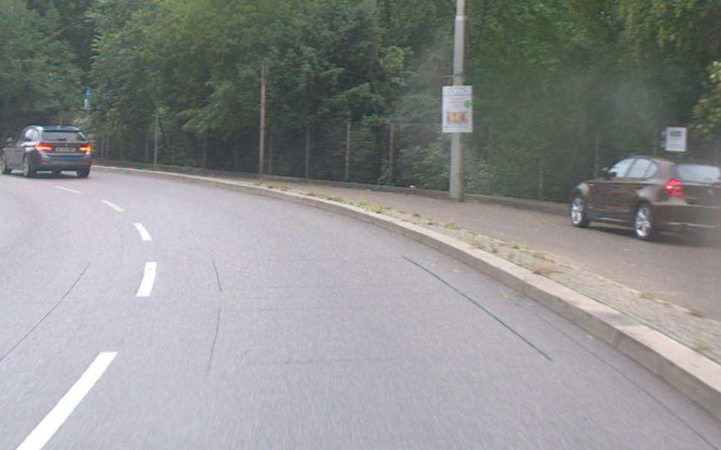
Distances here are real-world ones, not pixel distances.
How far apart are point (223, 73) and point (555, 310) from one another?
1402 inches

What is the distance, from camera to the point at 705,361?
24.6ft

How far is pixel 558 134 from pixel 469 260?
20297mm

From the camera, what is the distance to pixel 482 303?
11.3 m

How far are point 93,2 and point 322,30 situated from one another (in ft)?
86.9

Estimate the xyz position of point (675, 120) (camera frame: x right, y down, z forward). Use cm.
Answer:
(747, -234, 2849)

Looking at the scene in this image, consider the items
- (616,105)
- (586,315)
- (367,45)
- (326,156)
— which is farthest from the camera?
(326,156)

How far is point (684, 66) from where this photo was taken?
27472 mm

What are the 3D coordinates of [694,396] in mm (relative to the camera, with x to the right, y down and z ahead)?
(1962, 966, 7146)

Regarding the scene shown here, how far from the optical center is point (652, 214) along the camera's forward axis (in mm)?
20366

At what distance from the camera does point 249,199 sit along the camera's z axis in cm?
2718

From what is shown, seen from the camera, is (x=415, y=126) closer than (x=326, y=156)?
Yes

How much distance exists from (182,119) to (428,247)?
34.0 metres

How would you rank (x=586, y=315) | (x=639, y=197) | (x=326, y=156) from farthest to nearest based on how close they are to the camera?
(x=326, y=156) > (x=639, y=197) > (x=586, y=315)

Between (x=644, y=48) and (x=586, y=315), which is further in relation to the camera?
(x=644, y=48)

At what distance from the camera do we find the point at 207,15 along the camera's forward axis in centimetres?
4479

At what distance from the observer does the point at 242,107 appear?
45.6m

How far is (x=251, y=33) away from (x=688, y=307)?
34.0 meters

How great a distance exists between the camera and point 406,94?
1700 inches

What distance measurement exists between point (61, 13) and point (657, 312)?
192ft

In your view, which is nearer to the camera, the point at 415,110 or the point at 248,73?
the point at 415,110

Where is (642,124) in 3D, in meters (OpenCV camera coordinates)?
(6.63, -2.24, 28.31)

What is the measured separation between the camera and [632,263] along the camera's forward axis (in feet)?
50.7
